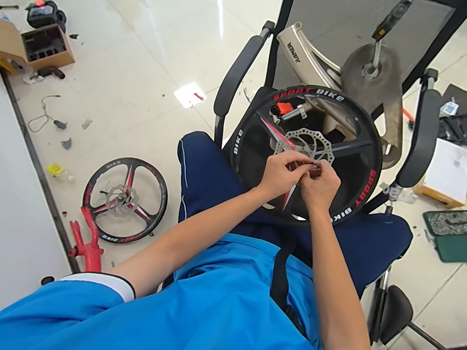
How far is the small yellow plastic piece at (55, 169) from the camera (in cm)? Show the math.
Opposite edges: (48, 165), (61, 173)
Real size ≈ 7.5 cm
Apparent size = √((61 − 48)² + (173 − 165)²) = 15 px
Focal length ≈ 210 px
Depth = focal length × real size / apparent size = 210 × 7.5 / 15 = 105.0 cm
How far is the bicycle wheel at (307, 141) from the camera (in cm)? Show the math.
Opposite edges: (230, 154), (382, 154)
Real size ≈ 43.1 cm
Apparent size = 382 − 230 = 152 px
Depth = focal length × real size / apparent size = 210 × 43.1 / 152 = 59.5 cm
